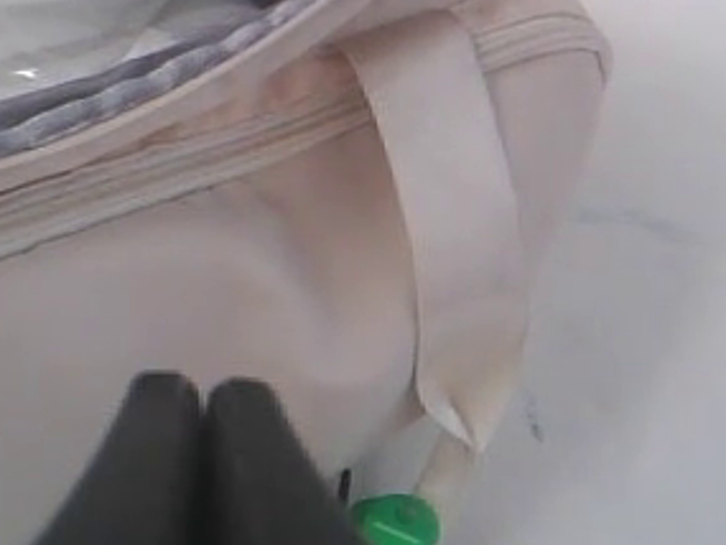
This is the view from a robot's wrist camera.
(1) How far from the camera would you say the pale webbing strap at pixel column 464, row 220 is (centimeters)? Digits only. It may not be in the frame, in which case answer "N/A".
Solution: 36.4
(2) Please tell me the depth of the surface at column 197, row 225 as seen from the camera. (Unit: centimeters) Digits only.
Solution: 34.1
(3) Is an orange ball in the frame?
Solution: no
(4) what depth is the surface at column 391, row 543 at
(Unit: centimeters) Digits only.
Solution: 38.8
